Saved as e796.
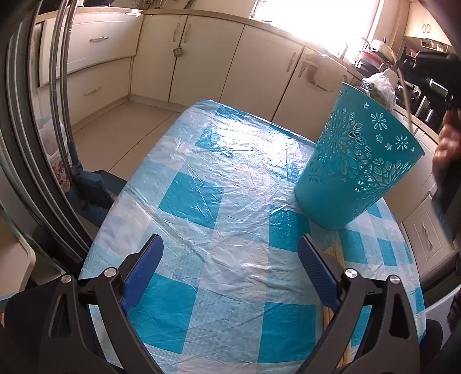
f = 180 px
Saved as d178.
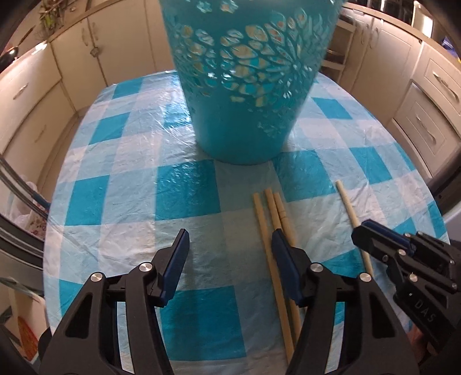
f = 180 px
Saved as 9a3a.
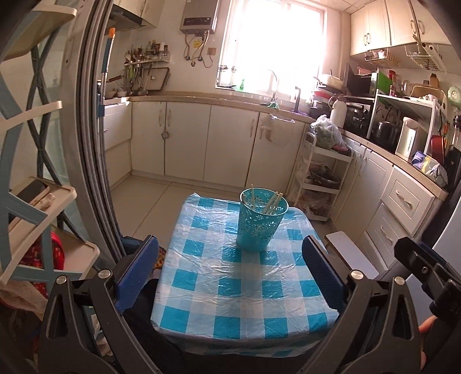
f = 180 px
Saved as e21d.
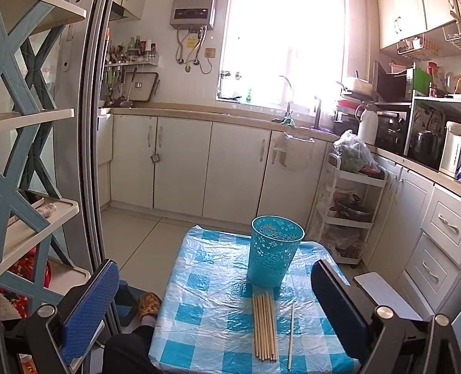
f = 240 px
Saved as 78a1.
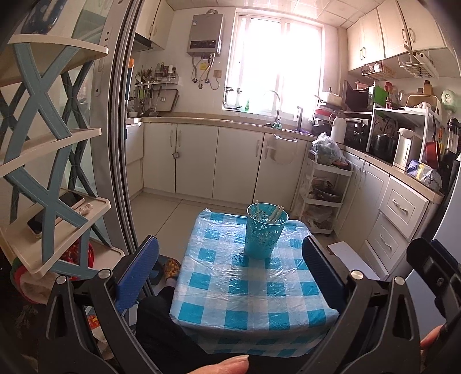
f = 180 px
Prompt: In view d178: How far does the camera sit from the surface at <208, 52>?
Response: 75 mm

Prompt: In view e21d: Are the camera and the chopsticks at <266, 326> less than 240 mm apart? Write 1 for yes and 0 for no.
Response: 0

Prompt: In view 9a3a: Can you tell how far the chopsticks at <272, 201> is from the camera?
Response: 504 mm

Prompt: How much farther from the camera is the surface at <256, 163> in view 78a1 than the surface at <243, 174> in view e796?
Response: 1246 mm

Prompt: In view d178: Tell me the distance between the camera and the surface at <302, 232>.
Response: 130 mm

